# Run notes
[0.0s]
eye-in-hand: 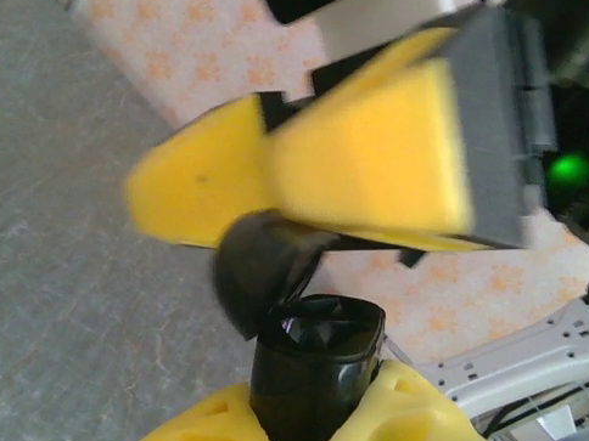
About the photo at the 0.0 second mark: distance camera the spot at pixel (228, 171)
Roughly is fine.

15 centimetres

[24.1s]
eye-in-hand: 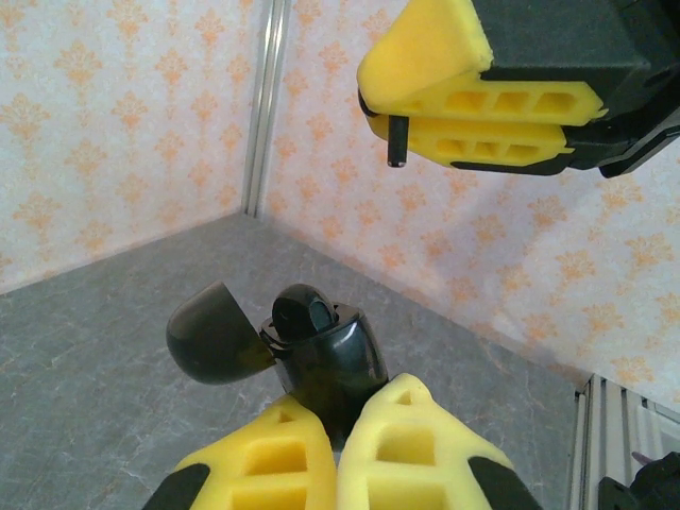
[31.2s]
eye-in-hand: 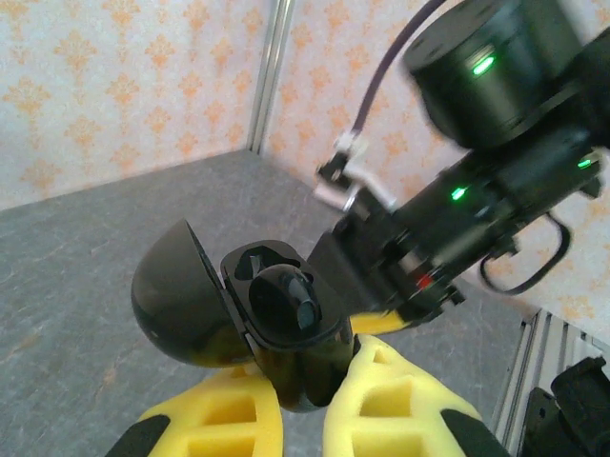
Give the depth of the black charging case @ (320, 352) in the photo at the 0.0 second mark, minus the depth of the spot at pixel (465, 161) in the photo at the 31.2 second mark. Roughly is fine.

-15 centimetres

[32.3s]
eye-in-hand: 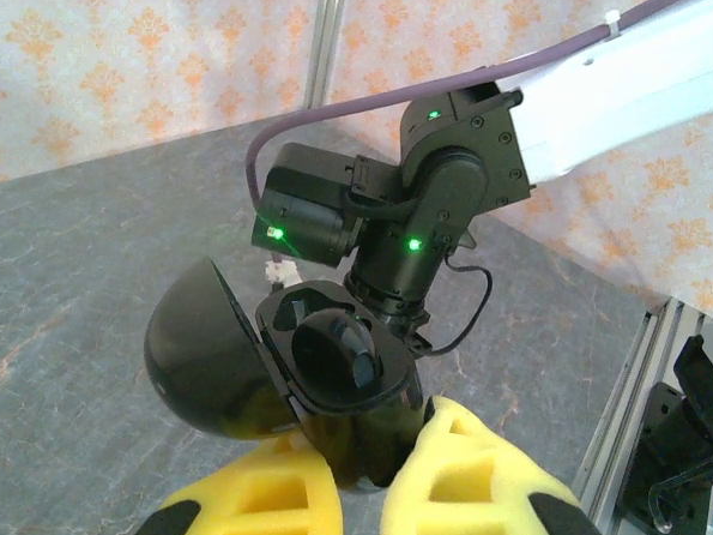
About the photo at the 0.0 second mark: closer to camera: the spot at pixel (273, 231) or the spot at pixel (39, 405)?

the spot at pixel (273, 231)

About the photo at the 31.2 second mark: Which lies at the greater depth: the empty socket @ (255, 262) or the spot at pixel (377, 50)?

the spot at pixel (377, 50)

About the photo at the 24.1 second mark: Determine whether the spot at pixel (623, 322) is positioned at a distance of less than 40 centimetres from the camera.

no

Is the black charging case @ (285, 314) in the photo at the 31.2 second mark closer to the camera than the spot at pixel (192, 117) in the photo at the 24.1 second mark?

yes

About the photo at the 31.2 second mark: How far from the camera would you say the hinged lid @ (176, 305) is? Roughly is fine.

7 centimetres

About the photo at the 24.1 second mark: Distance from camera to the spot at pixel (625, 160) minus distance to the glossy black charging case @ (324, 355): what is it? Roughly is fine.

8 centimetres

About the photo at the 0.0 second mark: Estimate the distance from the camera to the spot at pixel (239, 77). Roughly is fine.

77 centimetres

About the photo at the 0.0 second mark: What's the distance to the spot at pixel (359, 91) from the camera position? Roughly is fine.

10 centimetres

